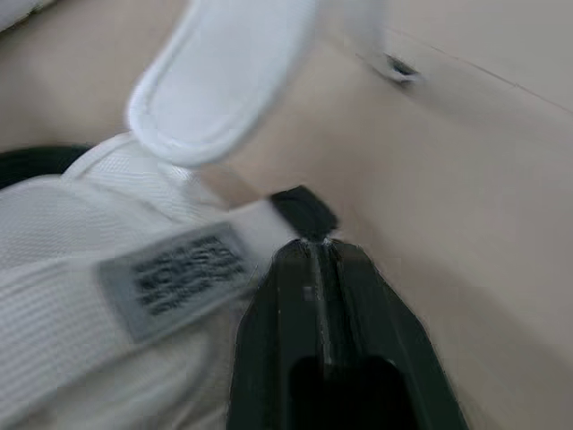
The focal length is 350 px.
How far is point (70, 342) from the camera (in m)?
0.06
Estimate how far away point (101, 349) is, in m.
0.06
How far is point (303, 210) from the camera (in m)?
0.10
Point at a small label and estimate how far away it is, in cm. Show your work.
Pixel: (162, 286)
Edges: (114, 306), (249, 254)
Span in the image = sqrt((249 - 114)^2 + (306 - 254)^2) = 145 px
True span ≈ 3.1 cm
Depth = focal length * true span / span in the image = 350 * 3.1 / 145 = 7.5 cm
